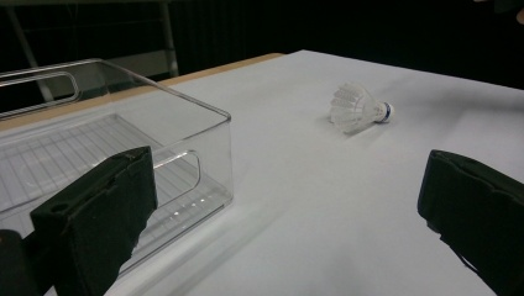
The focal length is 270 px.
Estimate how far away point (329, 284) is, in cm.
16.7
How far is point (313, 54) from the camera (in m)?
0.685
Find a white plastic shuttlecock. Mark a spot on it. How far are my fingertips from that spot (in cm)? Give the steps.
Where the fingertips would meet: pixel (284, 166), depth ≈ 11.4 cm
White plastic shuttlecock: pixel (357, 110), depth ≈ 31.9 cm
Ahead = object depth - fingertip depth = 31.9 - 11.4 = 20.5 cm
Right of the fingertips ≈ 10.4 cm
Down from the fingertips ≈ -5.3 cm
Distance = sqrt(ahead^2 + right^2 + down^2) = sqrt(20.5^2 + 10.4^2 + (-5.3)^2) = 23.6 cm
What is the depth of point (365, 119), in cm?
32.8
